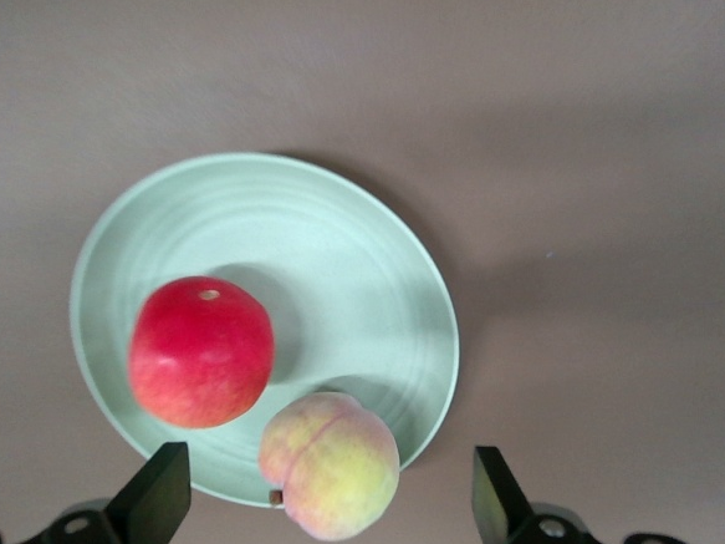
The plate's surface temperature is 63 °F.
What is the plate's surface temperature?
63 °F

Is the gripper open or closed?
The gripper is open.

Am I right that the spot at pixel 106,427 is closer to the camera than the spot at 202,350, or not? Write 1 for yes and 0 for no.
0

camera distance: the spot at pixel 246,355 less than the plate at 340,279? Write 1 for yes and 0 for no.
1

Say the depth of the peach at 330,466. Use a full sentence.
The z-distance from the camera to the peach at 330,466 is 237 mm.

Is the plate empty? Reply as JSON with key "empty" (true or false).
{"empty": false}

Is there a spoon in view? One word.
No

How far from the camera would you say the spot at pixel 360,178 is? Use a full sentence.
Measured from the camera, the spot at pixel 360,178 is 272 mm away.

